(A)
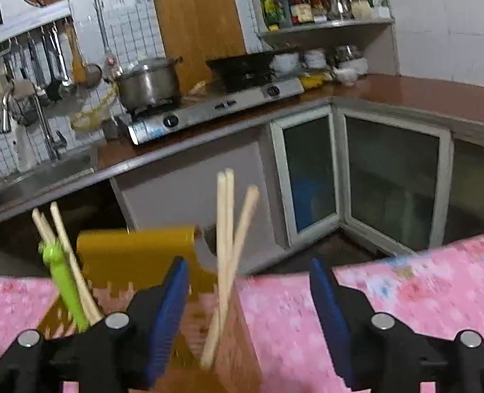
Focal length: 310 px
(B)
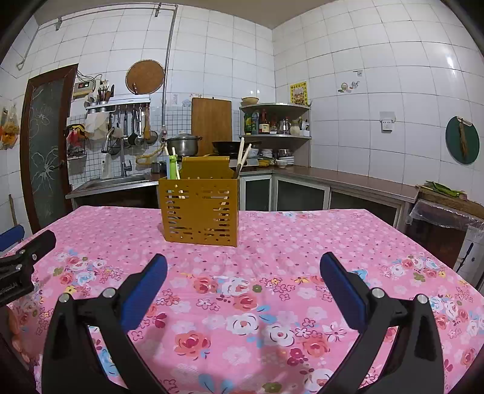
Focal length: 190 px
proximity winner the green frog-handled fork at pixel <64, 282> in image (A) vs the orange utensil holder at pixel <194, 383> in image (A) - The orange utensil holder.
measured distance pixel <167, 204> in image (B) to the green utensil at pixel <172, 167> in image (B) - 8.5 cm.
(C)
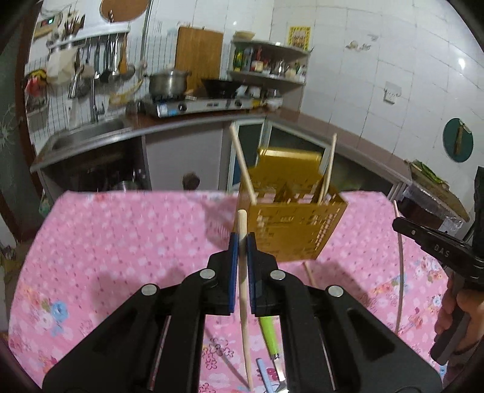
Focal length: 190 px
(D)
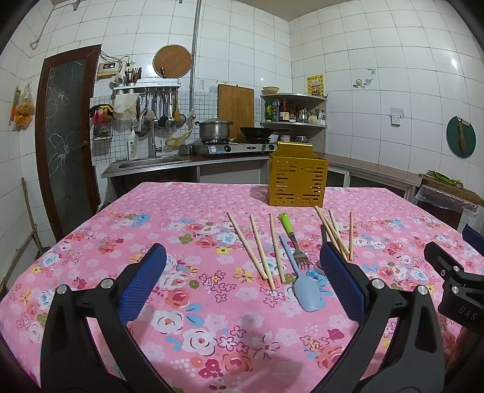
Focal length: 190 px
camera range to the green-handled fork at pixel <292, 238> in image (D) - 33.1 cm.
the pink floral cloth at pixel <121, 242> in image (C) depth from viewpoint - 27.6 cm.
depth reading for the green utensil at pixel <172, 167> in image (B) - 37.5 cm.
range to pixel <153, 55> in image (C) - 98.7 cm.
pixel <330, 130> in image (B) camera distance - 156.8 cm.
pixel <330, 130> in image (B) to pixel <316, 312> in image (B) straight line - 176.9 cm.
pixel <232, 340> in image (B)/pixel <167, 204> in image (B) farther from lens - Pixel <167, 204> in image (B).
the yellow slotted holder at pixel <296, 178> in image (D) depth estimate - 46.6 cm.
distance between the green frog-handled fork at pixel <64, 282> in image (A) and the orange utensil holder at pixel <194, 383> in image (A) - 13.6 cm.
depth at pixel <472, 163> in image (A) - 76.6 cm.
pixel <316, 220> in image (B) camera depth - 47.5 cm.
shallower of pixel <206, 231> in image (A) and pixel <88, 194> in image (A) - Pixel <88, 194> in image (A).
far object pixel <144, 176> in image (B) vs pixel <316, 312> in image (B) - Pixel <144, 176> in image (B).
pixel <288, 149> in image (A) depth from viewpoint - 120.9 cm.
